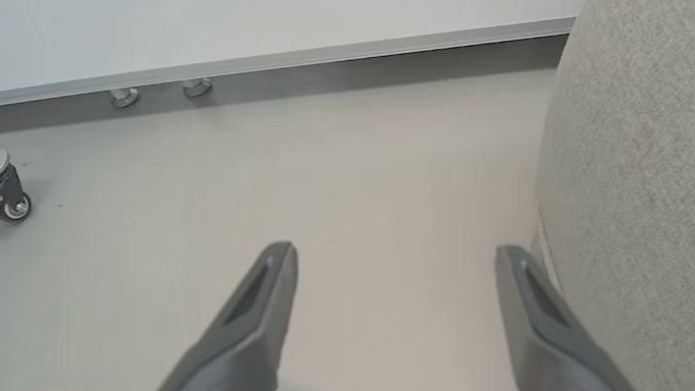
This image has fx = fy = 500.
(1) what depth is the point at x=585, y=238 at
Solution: 23.4 centimetres
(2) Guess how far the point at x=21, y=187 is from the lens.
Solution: 64.4 centimetres
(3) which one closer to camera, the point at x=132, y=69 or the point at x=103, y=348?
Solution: The point at x=103, y=348
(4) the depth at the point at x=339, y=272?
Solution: 47.4 centimetres
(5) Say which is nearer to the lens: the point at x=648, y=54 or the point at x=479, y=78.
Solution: The point at x=648, y=54
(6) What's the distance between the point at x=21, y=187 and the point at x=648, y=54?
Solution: 69.7 centimetres
